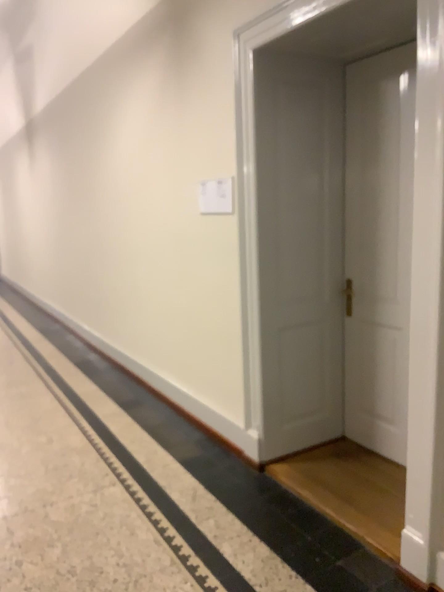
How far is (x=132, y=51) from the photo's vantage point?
4.09m

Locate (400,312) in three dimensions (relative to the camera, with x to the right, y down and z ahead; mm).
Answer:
(981, 124, 2744)

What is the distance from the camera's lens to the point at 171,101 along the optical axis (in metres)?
3.58

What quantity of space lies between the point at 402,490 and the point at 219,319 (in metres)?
1.44

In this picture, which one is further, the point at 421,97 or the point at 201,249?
the point at 201,249

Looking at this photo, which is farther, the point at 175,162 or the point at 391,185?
the point at 175,162

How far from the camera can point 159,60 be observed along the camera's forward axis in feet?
11.9

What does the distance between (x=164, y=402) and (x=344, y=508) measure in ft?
6.36

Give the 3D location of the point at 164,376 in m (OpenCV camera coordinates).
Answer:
(-0.48, 0.73, 4.20)

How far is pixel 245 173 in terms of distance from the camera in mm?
2812

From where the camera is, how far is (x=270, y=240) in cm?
280

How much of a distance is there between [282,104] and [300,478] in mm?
2070

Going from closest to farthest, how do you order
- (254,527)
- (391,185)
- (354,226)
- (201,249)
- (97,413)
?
(254,527)
(391,185)
(354,226)
(201,249)
(97,413)

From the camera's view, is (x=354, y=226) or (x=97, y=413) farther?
(x=97, y=413)

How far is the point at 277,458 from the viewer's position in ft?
9.91

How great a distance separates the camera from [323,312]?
310 cm

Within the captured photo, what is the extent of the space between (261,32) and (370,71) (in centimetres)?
68

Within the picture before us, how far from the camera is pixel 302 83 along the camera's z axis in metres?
2.80

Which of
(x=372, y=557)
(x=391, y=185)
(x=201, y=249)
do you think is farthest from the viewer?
(x=201, y=249)

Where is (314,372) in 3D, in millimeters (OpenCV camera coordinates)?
(582, 516, 3121)

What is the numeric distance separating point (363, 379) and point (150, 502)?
143 centimetres

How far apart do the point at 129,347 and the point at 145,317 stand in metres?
0.62

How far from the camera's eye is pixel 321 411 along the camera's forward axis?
3.19m
